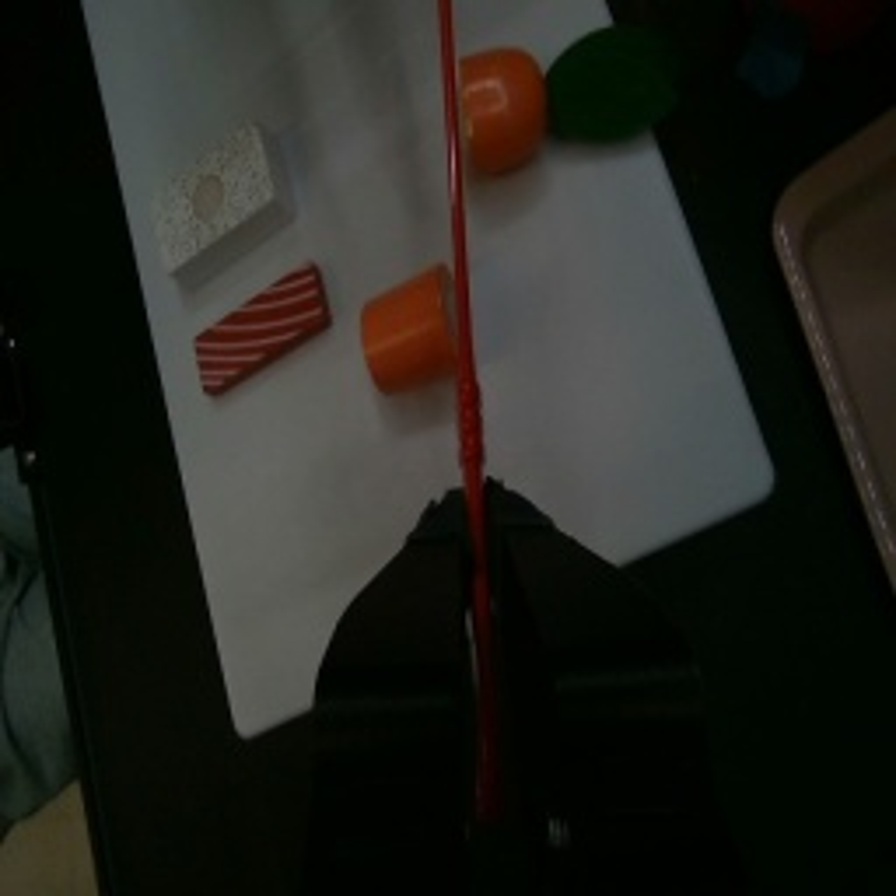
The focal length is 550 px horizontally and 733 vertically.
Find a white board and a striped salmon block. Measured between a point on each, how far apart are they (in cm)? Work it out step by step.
White board: pixel (617, 407), depth ~ 23.7 cm
Striped salmon block: pixel (295, 309), depth ~ 27.3 cm
Gap across the image ~ 15.4 cm
Depth gap = 27.3 - 23.7 = 3.6 cm
Distance = sqrt(gap across the image**2 + depth gap**2) = sqrt(15.4**2 + 3.6**2) = 15.8 cm
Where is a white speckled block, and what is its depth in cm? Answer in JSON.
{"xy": [236, 194], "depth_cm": 27.8}
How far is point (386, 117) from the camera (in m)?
0.28
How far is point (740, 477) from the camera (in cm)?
22.1
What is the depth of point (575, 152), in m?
0.25
